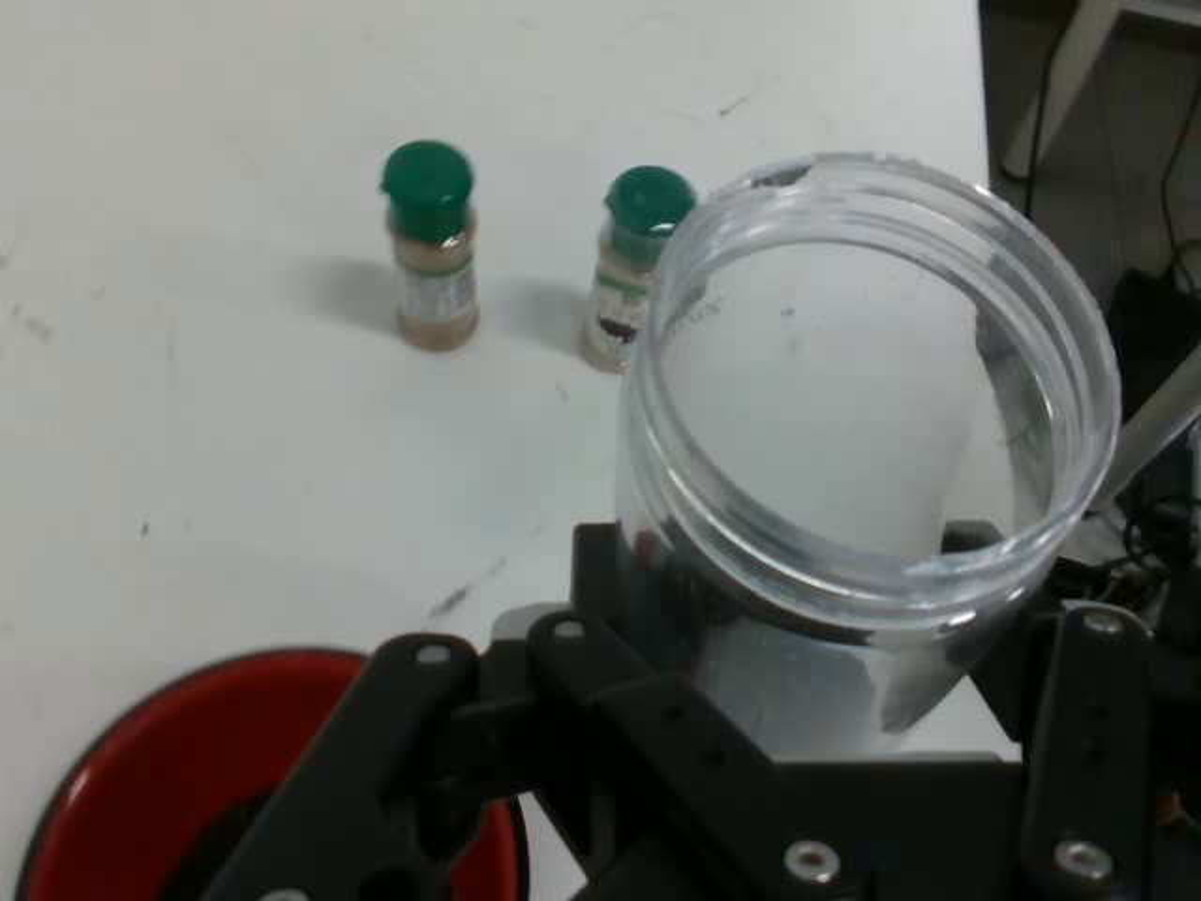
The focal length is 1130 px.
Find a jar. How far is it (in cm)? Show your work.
Position in the image: (426, 173)
Edge pixels: (394, 248), (473, 241)
Apparent size = √((473 - 394)² + (248 - 241)²) = 79 px
True size ≈ 3.3 cm
Distance from the camera = focal length · true size / apparent size = 1130 · 3.3 / 79 = 47.2 cm
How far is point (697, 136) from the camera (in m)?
0.617
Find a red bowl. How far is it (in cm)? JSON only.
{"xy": [211, 742], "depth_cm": 39.4}
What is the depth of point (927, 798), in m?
0.114
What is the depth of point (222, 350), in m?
0.520
